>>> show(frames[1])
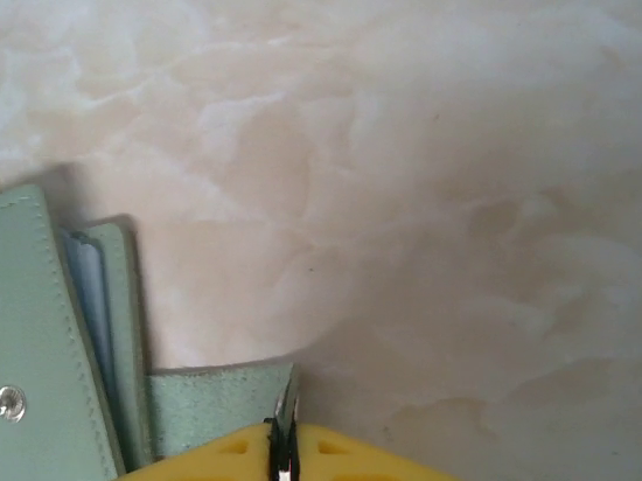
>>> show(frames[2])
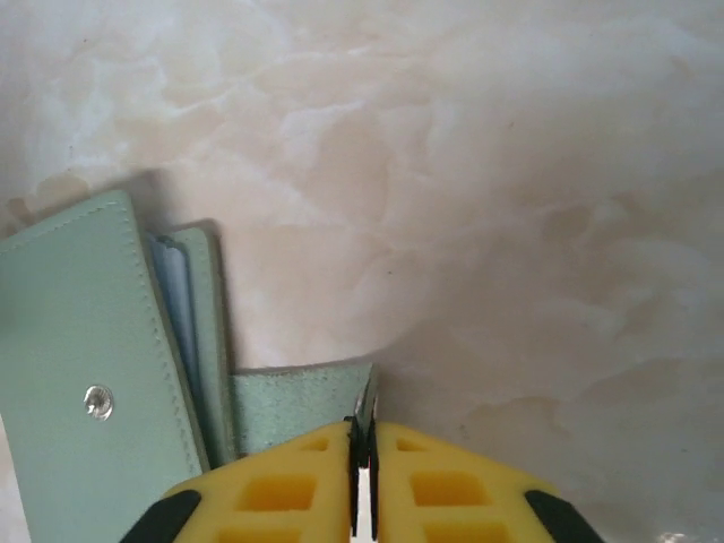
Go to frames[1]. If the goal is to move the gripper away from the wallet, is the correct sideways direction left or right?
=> right
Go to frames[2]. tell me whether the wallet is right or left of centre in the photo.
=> left
